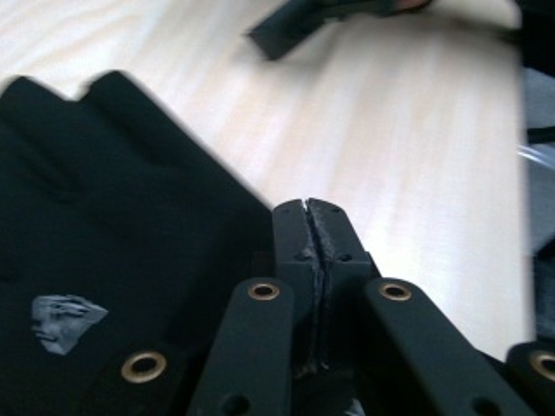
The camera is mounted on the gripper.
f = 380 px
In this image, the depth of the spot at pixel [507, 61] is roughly 27.5 cm.
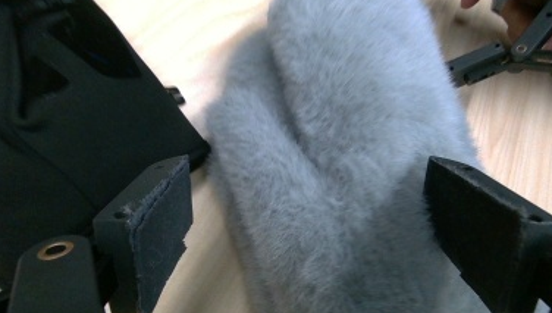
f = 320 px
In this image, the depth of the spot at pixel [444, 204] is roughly 8.9 cm.
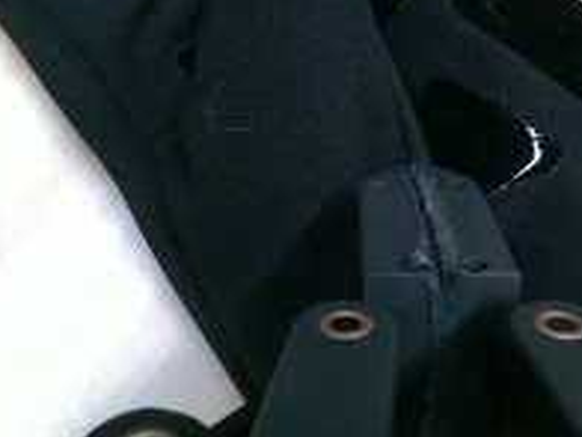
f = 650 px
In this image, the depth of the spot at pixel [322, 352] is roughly 6.7 cm.
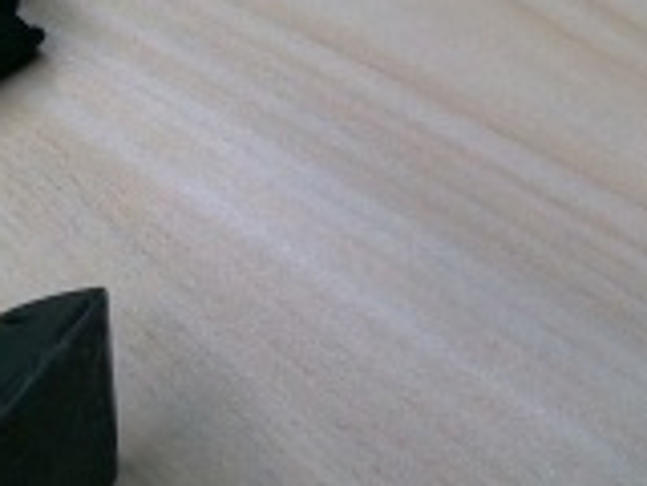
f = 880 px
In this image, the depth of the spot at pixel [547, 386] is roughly 10.6 cm.
